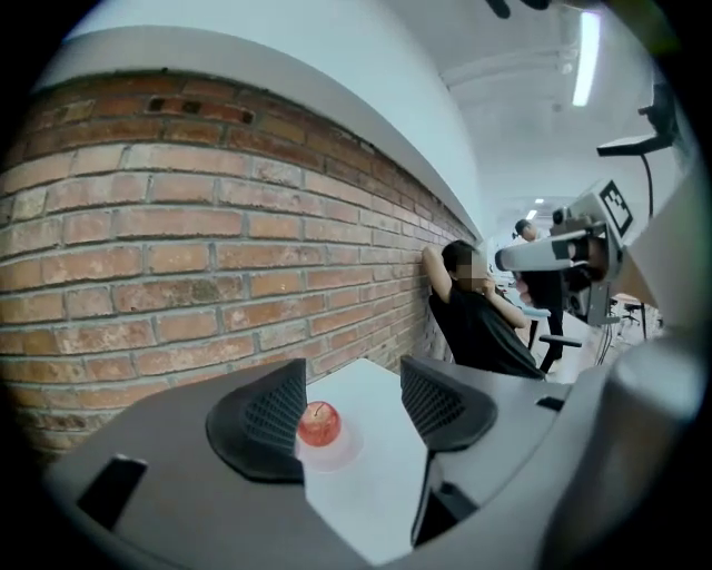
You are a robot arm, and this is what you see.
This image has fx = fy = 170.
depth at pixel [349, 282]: 47 centimetres
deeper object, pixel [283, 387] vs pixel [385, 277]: pixel [385, 277]
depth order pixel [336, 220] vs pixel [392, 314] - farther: pixel [392, 314]
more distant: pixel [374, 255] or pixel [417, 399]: pixel [374, 255]
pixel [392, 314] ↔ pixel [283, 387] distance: 60 centimetres
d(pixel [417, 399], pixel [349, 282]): 40 centimetres
